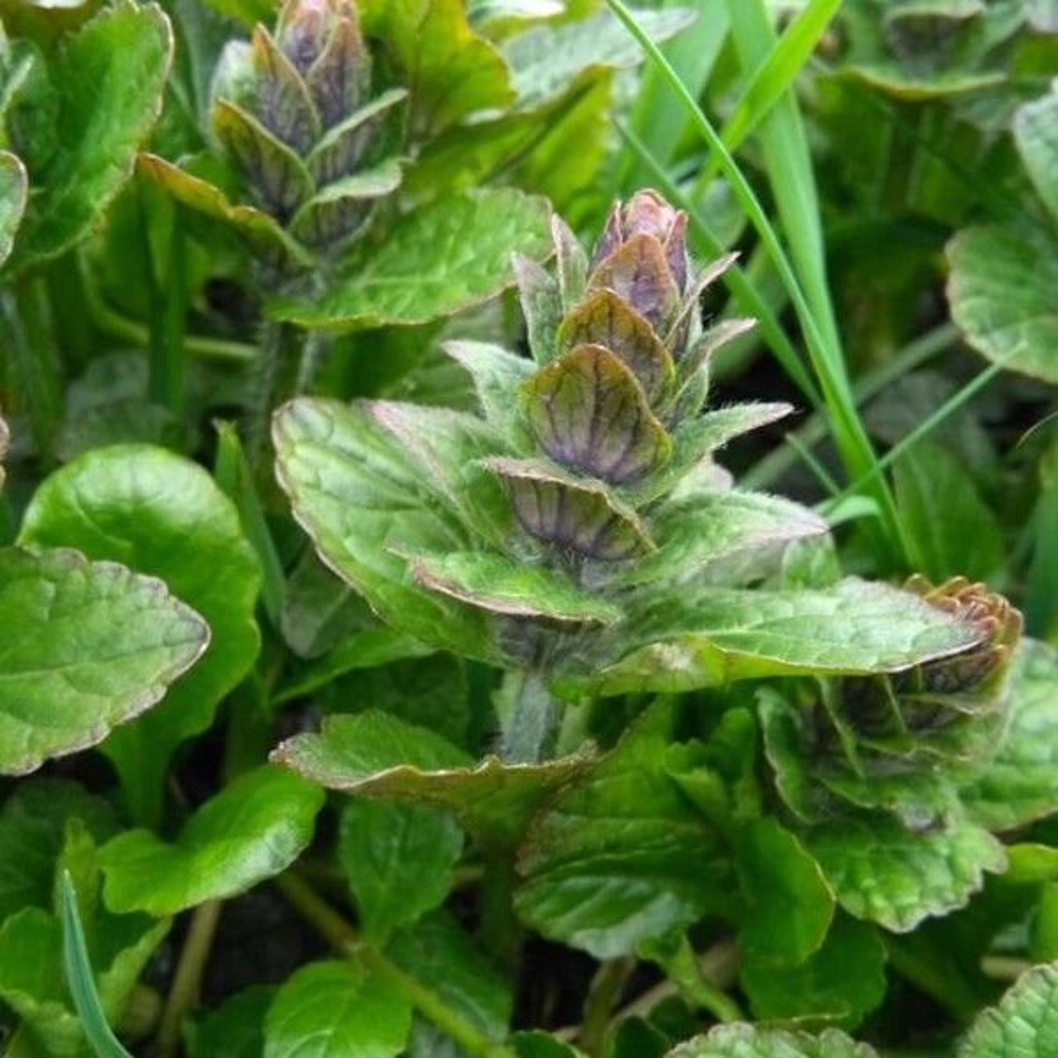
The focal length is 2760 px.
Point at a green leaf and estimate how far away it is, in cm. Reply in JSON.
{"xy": [767, 633], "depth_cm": 25.5}
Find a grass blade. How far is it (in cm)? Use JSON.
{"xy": [249, 514], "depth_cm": 28.8}
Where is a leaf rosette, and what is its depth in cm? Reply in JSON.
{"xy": [588, 498], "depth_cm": 24.9}
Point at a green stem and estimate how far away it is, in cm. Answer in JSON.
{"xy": [385, 967], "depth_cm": 28.2}
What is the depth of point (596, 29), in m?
0.32
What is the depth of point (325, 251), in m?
0.30
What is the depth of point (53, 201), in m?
0.29
